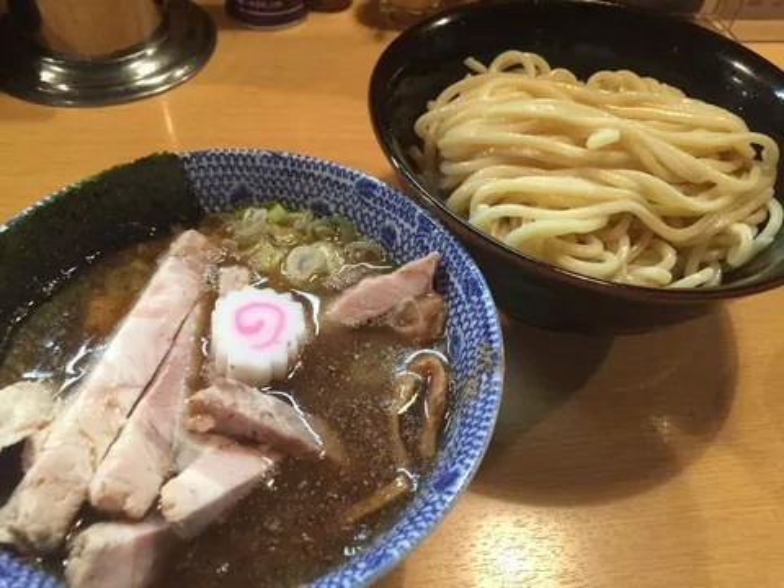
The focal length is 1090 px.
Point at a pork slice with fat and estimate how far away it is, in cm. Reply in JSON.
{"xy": [108, 397], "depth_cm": 35.6}
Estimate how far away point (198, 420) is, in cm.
34.9
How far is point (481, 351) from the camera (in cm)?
35.8
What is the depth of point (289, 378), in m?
0.38
